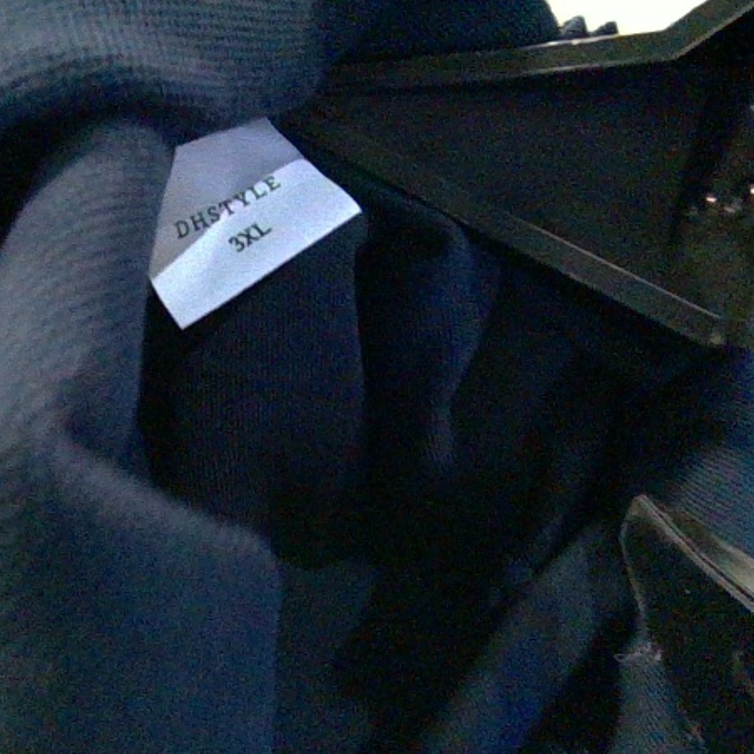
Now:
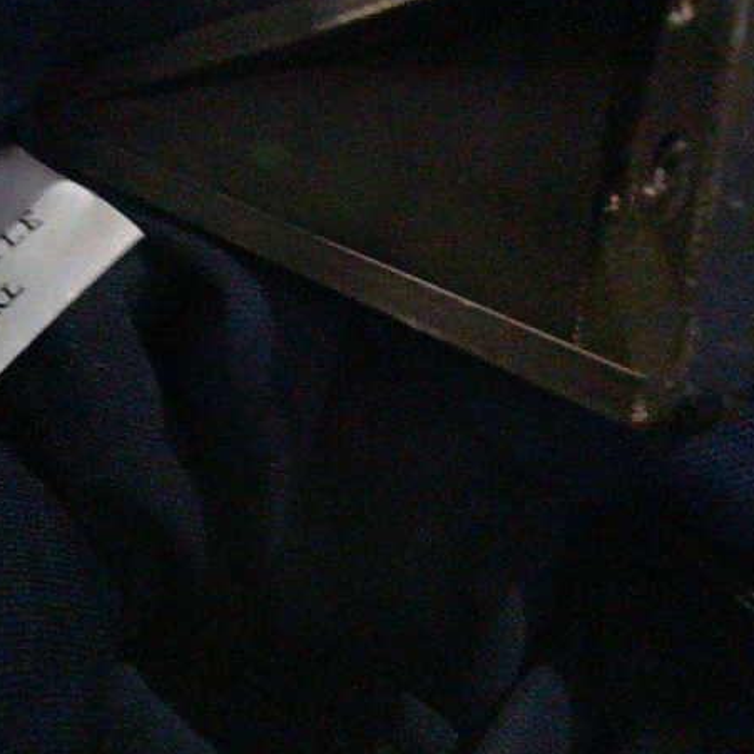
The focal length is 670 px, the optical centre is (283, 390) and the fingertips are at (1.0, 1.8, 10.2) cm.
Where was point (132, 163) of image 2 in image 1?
[363, 143]
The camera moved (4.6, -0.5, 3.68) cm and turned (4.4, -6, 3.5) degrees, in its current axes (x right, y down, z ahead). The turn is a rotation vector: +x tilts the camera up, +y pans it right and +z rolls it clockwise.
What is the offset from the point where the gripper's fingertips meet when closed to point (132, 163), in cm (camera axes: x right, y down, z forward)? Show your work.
In image 1: (363, 143)
Lens distortion: small
Without the rotation = (363, 143) rotated by (-4.4, 6, -3.5) degrees = (419, 190)
Shift in x = 419 − 132 = 287 px
Pixels from centre = 419 − 283 = 136 px
Depth = (focal length × move right − pixels from centre × move ahead) / shift = (670 × 4.6 − 136 × 3.68) / 287 = (3082 − 500.48) / 287 = 2581.52 / 287 = 9.0 cm
Right of the camera = (x − centre x) × depth / focal length = (132 − 283) × 9.0 / 670 = -2.0 cm
Down from the camera = (y − centre y) × depth / focal length = (163 − 390) × 9.0 / 670 = -3.0 cm
Offset = (right, down, depth) − fingertips = (-2.0, -3.0, 9.0) − (1.0, 1.8, 10.2) = (-3.0, -4.8, -1.2) cm
Would closing now pinch that exact spot? no
